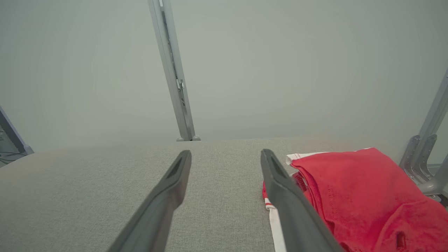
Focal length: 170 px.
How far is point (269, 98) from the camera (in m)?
0.71
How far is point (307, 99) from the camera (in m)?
0.69
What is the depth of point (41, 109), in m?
0.84
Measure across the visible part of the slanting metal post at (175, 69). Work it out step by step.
Actual size ~ 7.6 cm
Endpoints: (164, 72), (182, 68)
Apparent size = sqrt((182 - 164)**2 + (72 - 68)**2) = 18 px
